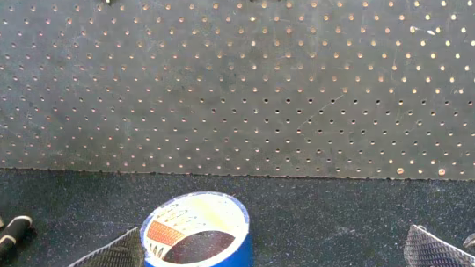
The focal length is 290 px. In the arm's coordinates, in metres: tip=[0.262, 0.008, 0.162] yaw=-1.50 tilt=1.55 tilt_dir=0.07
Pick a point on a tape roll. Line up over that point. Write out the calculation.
Tape roll: pixel (199, 244)
Where the gripper would land: below the picture
Error right in the picture ≈ -0.080 m
Error up in the picture ≈ 0.127 m
Picture right, in the arm's axes = (cos(yaw), sin(yaw)) = (cos(-1.50), sin(-1.50)) = (0.071, -0.997)
Picture up, in the arm's axes = (-sin(yaw), cos(yaw)) = (0.997, 0.071)
Move = error right × picture right + error up × picture up = -0.080 × (0.071, -0.997) + 0.127 × (0.997, 0.071) = (0.121, 0.089) m
New position = tip + move = (0.262, 0.008) + (0.121, 0.089) = (0.383, 0.097) m
Length of the move = √(0.121² + 0.089²) = 0.150 m
Lined up before the move (within 0.02 m)? 0.150 ≥ 0.02, so no
